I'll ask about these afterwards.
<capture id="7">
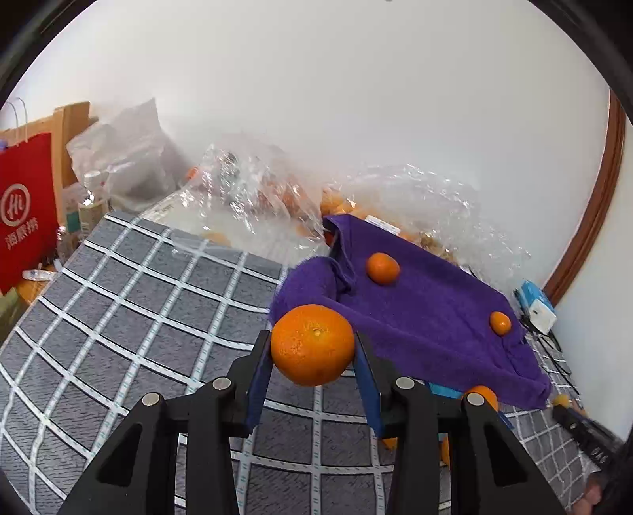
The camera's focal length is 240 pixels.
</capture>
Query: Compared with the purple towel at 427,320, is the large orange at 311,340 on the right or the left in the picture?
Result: Left
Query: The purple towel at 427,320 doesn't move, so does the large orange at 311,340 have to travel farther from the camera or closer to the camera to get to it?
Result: Farther
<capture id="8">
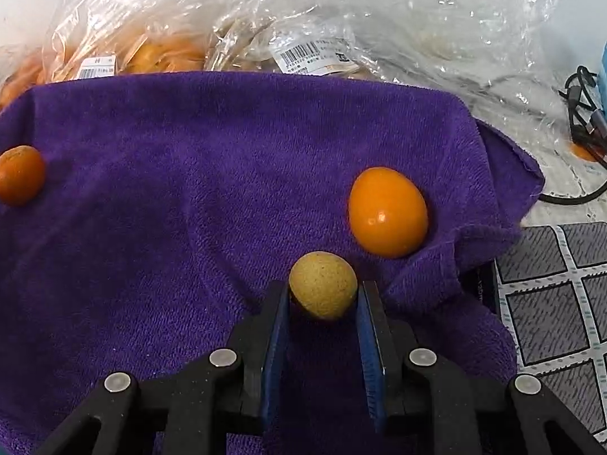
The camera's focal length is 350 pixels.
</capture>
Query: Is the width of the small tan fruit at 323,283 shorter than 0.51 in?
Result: No
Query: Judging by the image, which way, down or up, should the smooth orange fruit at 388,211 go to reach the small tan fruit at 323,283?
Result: Down
